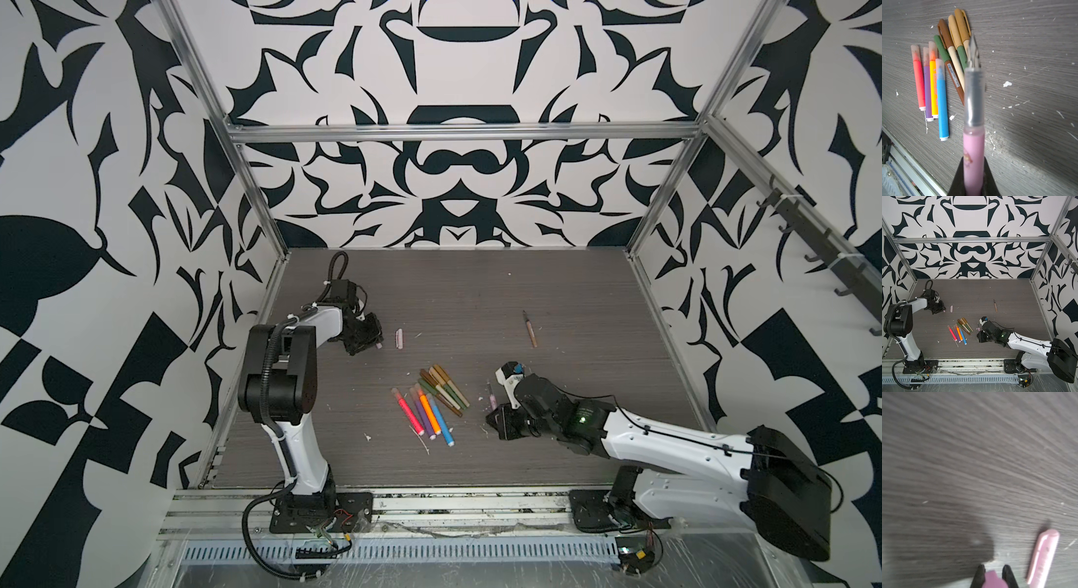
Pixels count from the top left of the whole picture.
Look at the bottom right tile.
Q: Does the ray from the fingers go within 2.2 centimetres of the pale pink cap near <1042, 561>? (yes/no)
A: No
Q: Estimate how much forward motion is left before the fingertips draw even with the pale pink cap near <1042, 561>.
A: Roughly 2 centimetres
